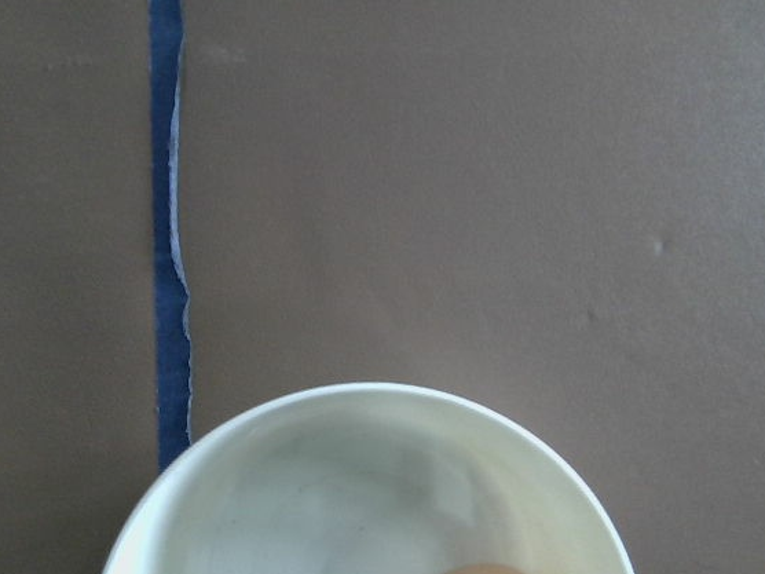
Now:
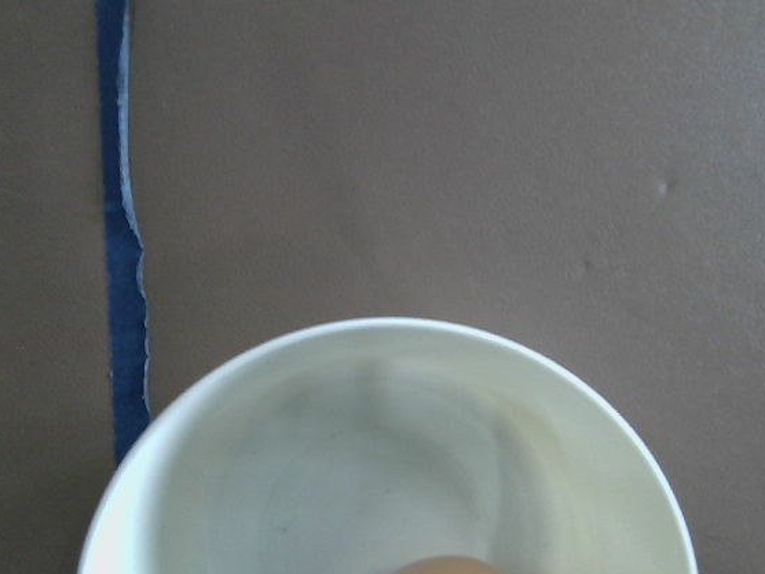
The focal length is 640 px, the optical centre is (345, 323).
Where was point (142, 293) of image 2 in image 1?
[187, 336]
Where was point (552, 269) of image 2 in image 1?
[559, 318]
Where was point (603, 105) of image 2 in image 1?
[605, 172]
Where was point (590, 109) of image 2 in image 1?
[594, 175]
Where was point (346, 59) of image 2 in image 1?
[374, 128]
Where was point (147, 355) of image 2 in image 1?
[191, 392]
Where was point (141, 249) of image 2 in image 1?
[186, 296]
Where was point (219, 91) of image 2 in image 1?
[260, 155]
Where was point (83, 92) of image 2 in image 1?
[137, 154]
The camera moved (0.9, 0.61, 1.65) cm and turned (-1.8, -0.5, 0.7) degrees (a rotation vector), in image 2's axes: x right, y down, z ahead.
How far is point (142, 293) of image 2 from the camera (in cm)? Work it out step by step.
In image 1: (187, 336)
Lens distortion: small
With the camera's turn undone = (187, 336) rotated by (1.8, 0.5, -0.7) degrees = (193, 318)
Disparity in x = 193 - 142 = 51 px
Pixels from centre = 193 - 345 = -152 px
Depth = (focal length * move right - pixels from centre * move ahead) / disparity = (640 * 0.9 - (-152) * 1.65) / 51 = (576 - (-250.8)) / 51 = 826.8 / 51 = 16.2 cm
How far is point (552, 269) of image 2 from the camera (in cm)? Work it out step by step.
In image 1: (559, 318)
Lens distortion: small
With the camera's turn undone = (559, 318) rotated by (1.8, 0.5, -0.7) degrees = (565, 295)
Disparity in y = 295 - 269 = 26 px
Pixels from centre = 295 - 323 = -28 px
Depth = (focal length * move down - pixels from centre * move ahead) / disparity = (640 * 0.61 - (-28) * 1.65) / 26 = (390.4 - (-46.2)) / 26 = 436.6 / 26 = 16.8 cm
